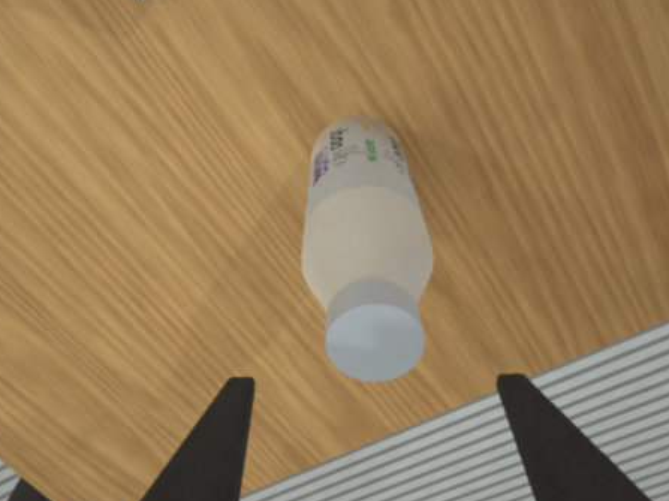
Say the depth of the bottle located at 365,249. Report lengths in cm.
The depth is 18.6 centimetres.
how far is it the spot at 115,85 to the bottle located at 365,249
Report lengths in cm.
I'd say 17.7 centimetres.
what's the real distance the spot at 497,434 to the spot at 526,269
Report lengths in cm.
The distance is about 153.5 centimetres.
I'm wondering how far the spot at 585,311 is from the spot at 39,420. Report lengths in cm.
Straight line: 38.2 centimetres.
How far away from the viewer does the spot at 39,420 sit? Report lengths in cm.
40.5 centimetres or so.
How far apart, point to point, are the spot at 87,373 and the spot at 18,127? Report lengths in cm.
17.5 centimetres or so.
Determine whether the spot at 18,127 is positioned at a distance of less than 50 centimetres from the camera. True or false?
true
